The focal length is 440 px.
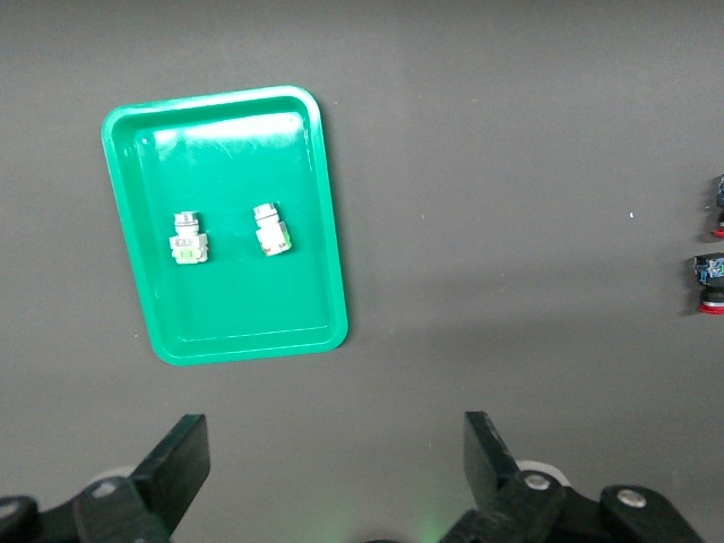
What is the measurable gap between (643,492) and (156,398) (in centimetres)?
66.2

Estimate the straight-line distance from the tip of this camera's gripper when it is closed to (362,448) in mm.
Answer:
520

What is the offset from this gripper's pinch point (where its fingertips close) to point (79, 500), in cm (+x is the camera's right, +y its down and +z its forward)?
(-5.6, -1.0, -6.3)

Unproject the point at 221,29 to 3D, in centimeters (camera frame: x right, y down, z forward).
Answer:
(-17.1, -29.2, 51.5)

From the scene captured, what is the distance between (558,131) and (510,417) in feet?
1.298

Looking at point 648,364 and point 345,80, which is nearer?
point 345,80

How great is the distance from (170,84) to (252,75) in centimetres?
10.2

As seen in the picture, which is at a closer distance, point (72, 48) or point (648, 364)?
point (72, 48)

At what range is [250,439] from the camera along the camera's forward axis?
0.647 meters

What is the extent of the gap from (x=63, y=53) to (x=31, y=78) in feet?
0.172

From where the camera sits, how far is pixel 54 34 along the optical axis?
519 millimetres

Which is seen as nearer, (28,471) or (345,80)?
(345,80)

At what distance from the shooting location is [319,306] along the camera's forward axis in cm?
59.3

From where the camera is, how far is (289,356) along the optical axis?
0.614m

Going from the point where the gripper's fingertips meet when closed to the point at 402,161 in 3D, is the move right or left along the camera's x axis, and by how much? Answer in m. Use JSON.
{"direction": "right", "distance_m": 0.056}

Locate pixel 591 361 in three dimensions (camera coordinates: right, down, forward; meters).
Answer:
(0.315, 0.119, 0.609)

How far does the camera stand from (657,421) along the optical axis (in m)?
0.630

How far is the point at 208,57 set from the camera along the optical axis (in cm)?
52.2

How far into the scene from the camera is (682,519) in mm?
89

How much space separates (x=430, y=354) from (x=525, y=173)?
26.9cm

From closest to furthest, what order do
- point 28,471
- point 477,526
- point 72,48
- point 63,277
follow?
point 477,526 < point 72,48 < point 63,277 < point 28,471

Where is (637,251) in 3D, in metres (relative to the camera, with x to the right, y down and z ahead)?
(0.357, -0.032, 0.571)

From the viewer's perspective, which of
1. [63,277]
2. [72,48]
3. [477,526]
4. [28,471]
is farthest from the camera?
[28,471]

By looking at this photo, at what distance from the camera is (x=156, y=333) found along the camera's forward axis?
1.899 feet

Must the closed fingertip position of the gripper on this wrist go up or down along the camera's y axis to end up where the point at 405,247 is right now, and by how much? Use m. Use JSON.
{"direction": "up", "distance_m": 0.100}

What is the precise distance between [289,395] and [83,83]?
48.0 cm

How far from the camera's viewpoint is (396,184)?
21.86 inches
